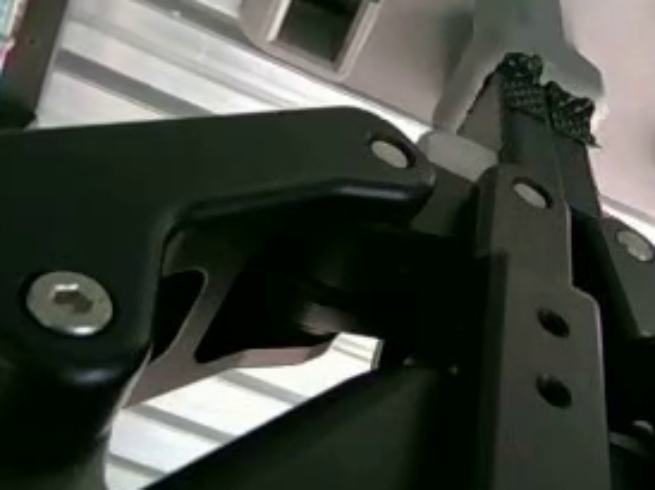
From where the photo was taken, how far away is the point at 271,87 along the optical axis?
0.354 metres

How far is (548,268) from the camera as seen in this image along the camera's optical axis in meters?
0.103

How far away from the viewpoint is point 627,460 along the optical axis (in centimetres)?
9.0

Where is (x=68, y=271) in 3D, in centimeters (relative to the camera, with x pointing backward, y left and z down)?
(-7.9, 2.0, 0.2)

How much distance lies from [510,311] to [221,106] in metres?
0.284

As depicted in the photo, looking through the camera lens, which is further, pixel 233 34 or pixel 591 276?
pixel 233 34

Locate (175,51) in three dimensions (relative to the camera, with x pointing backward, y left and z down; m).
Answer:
(-0.351, 0.054, -0.071)

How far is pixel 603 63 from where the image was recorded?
1.059 ft

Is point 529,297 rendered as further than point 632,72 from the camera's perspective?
No

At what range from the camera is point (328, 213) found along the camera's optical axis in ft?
0.345

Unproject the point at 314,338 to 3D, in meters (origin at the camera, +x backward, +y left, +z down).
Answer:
(-0.111, 0.001, 0.011)

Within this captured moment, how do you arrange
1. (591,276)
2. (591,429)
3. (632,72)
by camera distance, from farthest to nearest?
1. (632,72)
2. (591,276)
3. (591,429)

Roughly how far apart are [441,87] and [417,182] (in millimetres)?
235

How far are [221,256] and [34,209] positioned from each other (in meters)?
0.021

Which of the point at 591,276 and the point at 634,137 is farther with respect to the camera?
the point at 634,137

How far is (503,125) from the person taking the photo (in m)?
0.145

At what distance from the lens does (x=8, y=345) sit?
0.234 ft

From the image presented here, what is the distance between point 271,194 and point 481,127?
0.065 m

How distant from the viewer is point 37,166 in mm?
89

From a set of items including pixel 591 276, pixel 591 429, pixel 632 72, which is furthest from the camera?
pixel 632 72

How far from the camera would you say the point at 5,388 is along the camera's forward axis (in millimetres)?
72

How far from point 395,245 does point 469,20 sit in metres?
0.230

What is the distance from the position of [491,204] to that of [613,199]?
261 millimetres
